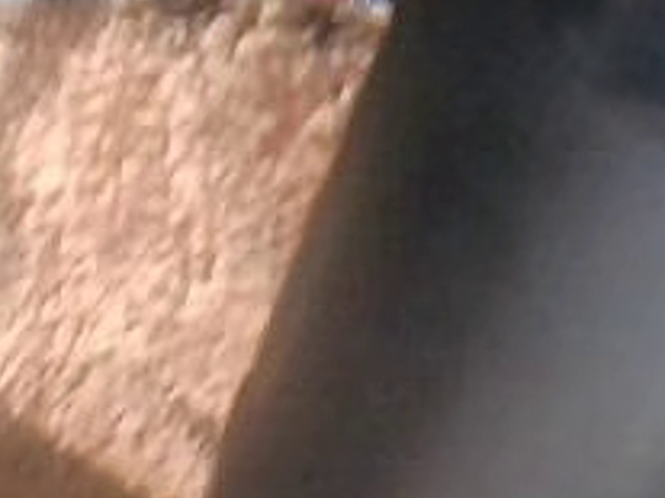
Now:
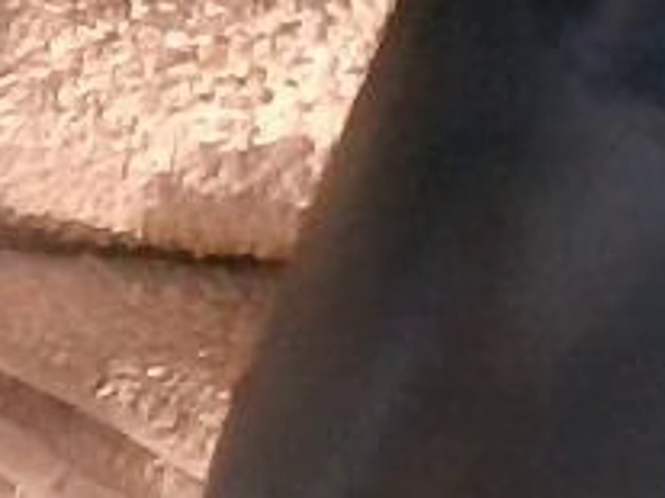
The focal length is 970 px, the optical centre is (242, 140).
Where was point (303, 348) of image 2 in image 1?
on the gripper
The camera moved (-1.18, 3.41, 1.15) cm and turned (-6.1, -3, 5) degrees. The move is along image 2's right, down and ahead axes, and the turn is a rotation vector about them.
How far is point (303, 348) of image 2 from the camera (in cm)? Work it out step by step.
In image 1: it moves with the camera, so can't triangulate
Depth: about 7.0 cm
